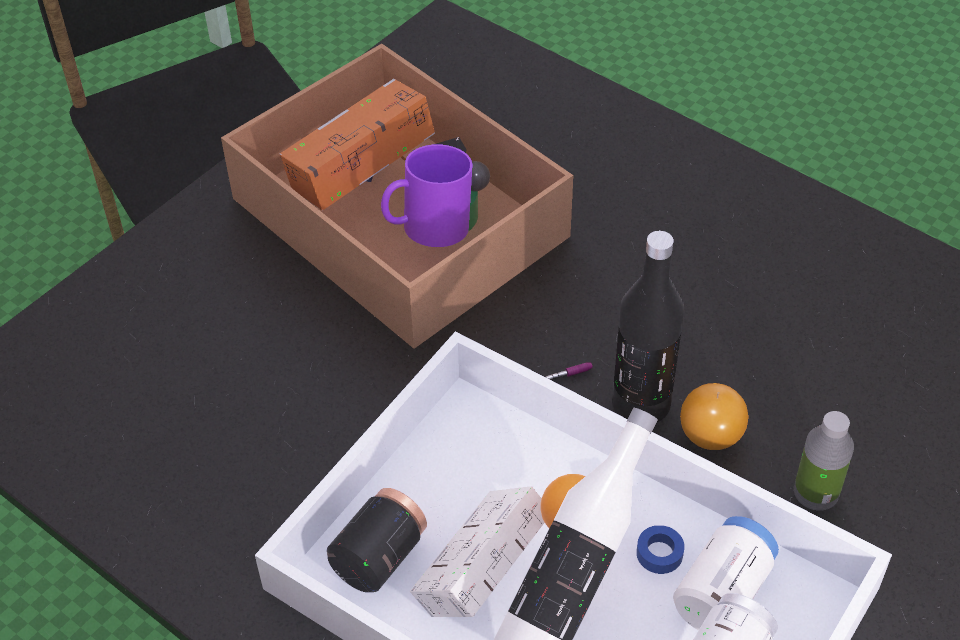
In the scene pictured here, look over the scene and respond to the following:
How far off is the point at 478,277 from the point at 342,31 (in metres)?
2.070

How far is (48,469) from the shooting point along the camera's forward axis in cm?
181.8

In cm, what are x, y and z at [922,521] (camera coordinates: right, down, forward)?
(53.5, 24.4, 175.1)

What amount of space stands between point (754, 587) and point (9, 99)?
2.704m

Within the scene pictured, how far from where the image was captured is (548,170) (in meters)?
2.007

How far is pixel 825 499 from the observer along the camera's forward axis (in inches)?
68.68

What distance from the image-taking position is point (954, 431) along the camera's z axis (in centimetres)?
183.8

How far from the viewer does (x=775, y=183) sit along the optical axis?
2137 mm

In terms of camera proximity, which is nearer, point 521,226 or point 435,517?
point 435,517

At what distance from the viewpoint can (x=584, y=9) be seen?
153.97 inches

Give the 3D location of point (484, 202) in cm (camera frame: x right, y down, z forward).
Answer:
(0.7, -17.2, 211.5)

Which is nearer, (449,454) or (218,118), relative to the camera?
(449,454)

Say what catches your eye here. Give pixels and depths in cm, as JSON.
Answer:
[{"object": "box", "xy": [357, 143], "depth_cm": 198.9}]

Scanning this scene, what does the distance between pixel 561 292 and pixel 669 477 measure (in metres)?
0.348

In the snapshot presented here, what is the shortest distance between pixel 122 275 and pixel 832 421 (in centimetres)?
99.5

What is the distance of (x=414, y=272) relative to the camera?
2026 millimetres

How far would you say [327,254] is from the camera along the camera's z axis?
1984 millimetres

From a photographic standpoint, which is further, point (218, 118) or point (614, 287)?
point (218, 118)
